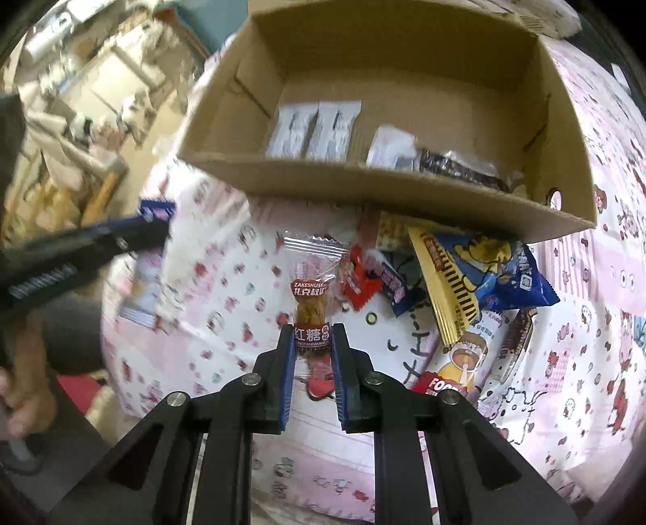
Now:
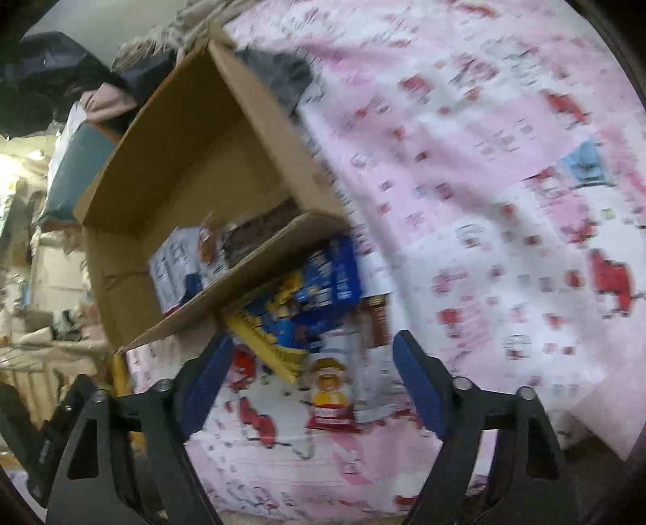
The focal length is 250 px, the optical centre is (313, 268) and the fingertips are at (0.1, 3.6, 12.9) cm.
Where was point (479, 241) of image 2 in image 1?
[588, 322]
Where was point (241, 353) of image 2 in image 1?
[367, 272]
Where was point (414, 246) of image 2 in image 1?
[561, 294]
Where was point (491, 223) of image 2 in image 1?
[596, 318]
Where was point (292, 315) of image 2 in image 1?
[498, 276]
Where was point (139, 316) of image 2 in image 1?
[237, 142]
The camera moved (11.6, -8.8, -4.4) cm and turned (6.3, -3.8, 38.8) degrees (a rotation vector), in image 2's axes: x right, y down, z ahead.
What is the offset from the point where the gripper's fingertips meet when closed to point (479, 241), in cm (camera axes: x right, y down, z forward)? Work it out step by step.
Same point in image 1: (588, 322)
Lens distortion: too large to triangulate
Depth ≈ 13.9 cm
Right of the camera ≈ 11.1 cm
Down from the camera ≈ -1.8 cm
From the fingertips = (right, down, depth) - fingertips = (11.1, -1.8, 13.9) - (0.1, 3.6, 12.9) = (11.0, -5.4, 1.0) cm
Would the fingertips close on that exact spot? no
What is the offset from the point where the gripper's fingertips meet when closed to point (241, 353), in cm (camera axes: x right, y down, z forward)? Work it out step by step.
Same point in image 1: (367, 272)
Lens distortion: small
Without the rotation = (367, 272) rotated by (-6.3, 3.8, -38.8) degrees = (383, 257)
Parallax in x = 383 - 241 = 142 px
Pixels from centre = 383 - 313 = 70 px
Depth = (focal length * move right - pixels from centre * move ahead) / parallax = (250 * 11.6 - 70 * (-4.4)) / 142 = (2900 - (-308)) / 142 = 3208 / 142 = 22.6 cm
Right of the camera ≈ -7.0 cm
Down from the camera ≈ 8.3 cm
From the fingertips = (right, down, depth) - fingertips = (-7.0, 8.3, 22.6) - (0.1, 3.6, 12.9) = (-7.1, 4.7, 9.7) cm
Would the fingertips close on that exact spot? no
